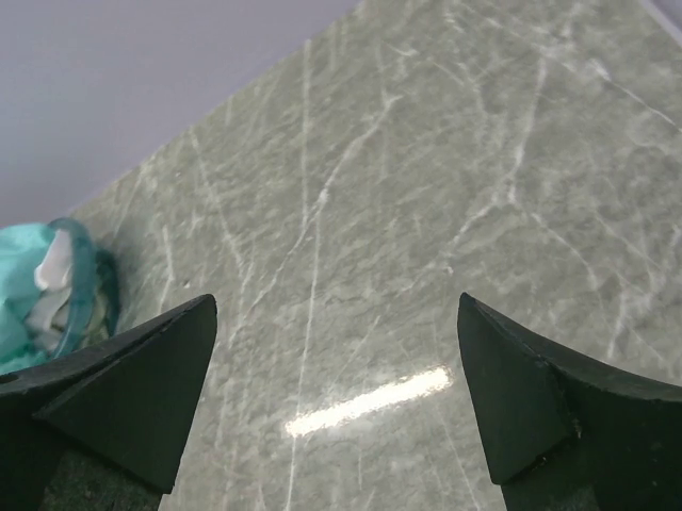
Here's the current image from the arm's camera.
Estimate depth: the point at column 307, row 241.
49.6 cm
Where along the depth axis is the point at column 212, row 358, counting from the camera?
51.1 cm
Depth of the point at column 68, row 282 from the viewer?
56.0 cm
